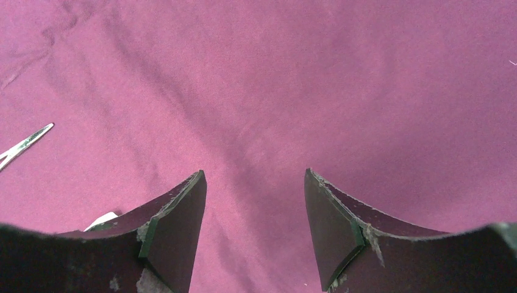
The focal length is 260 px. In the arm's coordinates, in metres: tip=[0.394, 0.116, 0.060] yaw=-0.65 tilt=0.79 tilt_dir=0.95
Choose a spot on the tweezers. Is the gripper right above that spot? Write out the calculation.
Tweezers: pixel (18, 149)
Where the gripper would land: (257, 163)
Offset right in the picture ≈ -0.191 m
Offset up in the picture ≈ 0.010 m
Picture right, in the arm's axes = (cos(yaw), sin(yaw)) = (cos(-0.65), sin(-0.65)) = (0.796, -0.605)
Picture up, in the arm's axes = (-sin(yaw), cos(yaw)) = (0.605, 0.796)
Move = offset right × picture right + offset up × picture up = -0.191 × (0.796, -0.605) + 0.010 × (0.605, 0.796) = (-0.146, 0.124) m
Goal = tip + move = (0.394, 0.116) + (-0.146, 0.124) = (0.248, 0.240) m
Distance to move = √((-0.146)² + 0.124²) = 0.192 m
Lined up (within 0.02 m)? 0.192 ≥ 0.02, so no
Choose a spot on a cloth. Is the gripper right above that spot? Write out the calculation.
Cloth: pixel (252, 91)
Where the gripper would land: (257, 163)
Offset right in the picture ≈ -0.004 m
Offset up in the picture ≈ 0.053 m
Picture right, in the arm's axes = (cos(yaw), sin(yaw)) = (cos(-0.65), sin(-0.65)) = (0.796, -0.605)
Picture up, in the arm's axes = (-sin(yaw), cos(yaw)) = (0.605, 0.796)
Move = offset right × picture right + offset up × picture up = -0.004 × (0.796, -0.605) + 0.053 × (0.605, 0.796) = (0.029, 0.045) m
Goal = tip + move = (0.394, 0.116) + (0.029, 0.045) = (0.423, 0.161) m
Distance to move = √(0.029² + 0.045²) = 0.054 m
Lined up (within 0.02 m)? 0.054 ≥ 0.02, so no
